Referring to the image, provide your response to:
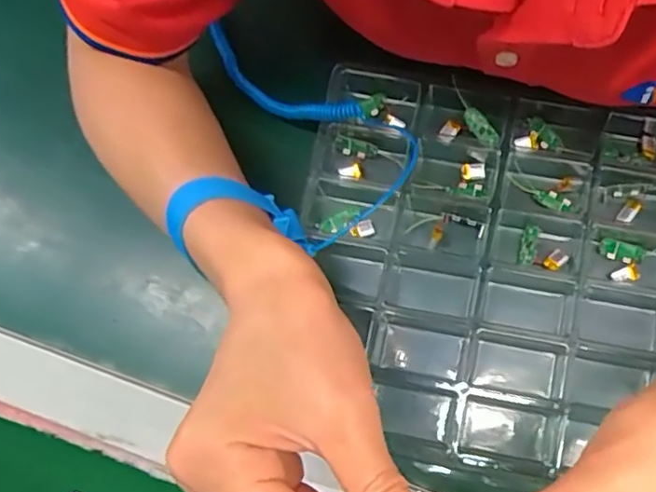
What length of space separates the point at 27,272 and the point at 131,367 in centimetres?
9.9

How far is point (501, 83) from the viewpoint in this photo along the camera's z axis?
376mm

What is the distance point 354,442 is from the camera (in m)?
0.191

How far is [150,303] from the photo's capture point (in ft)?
1.344

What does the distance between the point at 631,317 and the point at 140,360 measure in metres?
0.310

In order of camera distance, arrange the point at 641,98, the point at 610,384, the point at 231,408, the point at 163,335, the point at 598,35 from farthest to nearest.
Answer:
the point at 163,335, the point at 610,384, the point at 641,98, the point at 598,35, the point at 231,408

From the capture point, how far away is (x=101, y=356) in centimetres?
40.6

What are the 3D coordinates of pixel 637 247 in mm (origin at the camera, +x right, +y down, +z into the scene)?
(193, 1, 355)

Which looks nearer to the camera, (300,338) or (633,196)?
(300,338)

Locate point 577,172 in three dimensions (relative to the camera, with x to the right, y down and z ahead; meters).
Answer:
(0.158, -0.046, 0.369)

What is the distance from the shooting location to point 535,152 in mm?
389

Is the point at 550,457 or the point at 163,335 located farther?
the point at 163,335

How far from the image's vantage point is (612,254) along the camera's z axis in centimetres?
36.1

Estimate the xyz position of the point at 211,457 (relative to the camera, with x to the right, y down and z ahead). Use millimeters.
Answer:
(-34, 64, 185)

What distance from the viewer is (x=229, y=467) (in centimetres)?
18.4

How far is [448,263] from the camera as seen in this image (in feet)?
1.265

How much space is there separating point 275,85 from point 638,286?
285 mm

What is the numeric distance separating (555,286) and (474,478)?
0.418ft

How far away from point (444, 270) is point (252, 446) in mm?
224

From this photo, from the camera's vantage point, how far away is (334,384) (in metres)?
0.201

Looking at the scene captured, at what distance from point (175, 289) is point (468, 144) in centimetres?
21.2

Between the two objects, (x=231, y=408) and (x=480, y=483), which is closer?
(x=231, y=408)

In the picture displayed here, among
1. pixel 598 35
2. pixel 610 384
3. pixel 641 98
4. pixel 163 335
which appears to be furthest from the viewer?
pixel 163 335
